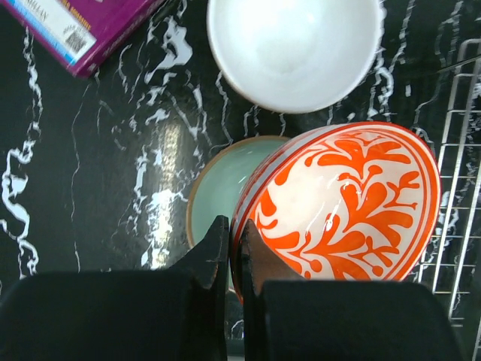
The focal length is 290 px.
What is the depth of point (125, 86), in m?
0.26
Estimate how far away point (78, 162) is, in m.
0.28
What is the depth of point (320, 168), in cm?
16.4
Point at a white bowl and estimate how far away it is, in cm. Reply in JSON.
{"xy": [294, 56], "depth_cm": 19.5}
